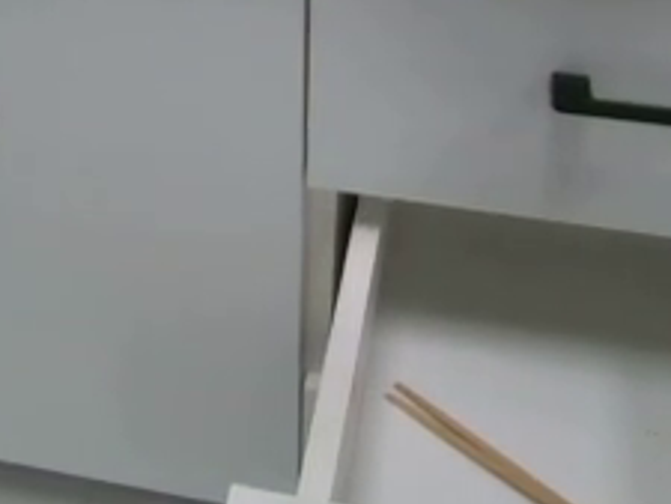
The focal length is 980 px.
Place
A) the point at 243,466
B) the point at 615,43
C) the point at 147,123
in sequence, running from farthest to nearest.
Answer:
the point at 243,466
the point at 147,123
the point at 615,43

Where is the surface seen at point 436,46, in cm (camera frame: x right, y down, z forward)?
(5.4, -11.1, 51.7)

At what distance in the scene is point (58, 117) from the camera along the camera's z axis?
1.959 ft

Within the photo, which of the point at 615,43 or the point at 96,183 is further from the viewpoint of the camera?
the point at 96,183

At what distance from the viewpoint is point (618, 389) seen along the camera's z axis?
0.726 metres

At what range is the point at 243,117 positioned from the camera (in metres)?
0.574

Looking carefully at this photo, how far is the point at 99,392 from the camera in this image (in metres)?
0.815

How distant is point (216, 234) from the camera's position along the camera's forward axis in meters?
0.652

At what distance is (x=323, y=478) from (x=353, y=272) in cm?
13.7

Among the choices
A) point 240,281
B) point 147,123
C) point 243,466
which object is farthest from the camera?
point 243,466

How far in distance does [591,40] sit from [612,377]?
31.3 cm

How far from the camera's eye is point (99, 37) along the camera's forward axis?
0.546 m

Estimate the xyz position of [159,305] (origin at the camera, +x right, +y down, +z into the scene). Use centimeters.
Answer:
(-13.0, 3.9, 71.8)

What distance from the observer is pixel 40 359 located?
0.797m

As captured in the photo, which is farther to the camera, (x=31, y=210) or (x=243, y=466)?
(x=243, y=466)

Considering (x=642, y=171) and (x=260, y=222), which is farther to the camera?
(x=260, y=222)

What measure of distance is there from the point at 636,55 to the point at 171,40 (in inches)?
9.93

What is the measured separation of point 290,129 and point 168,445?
39.1 cm

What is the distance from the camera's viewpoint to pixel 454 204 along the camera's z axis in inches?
23.55

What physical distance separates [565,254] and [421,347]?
0.498 ft

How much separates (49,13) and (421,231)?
37.5 cm

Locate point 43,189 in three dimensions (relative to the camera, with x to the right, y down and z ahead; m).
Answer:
(-0.198, -0.042, 0.647)

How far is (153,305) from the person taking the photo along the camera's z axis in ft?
2.362
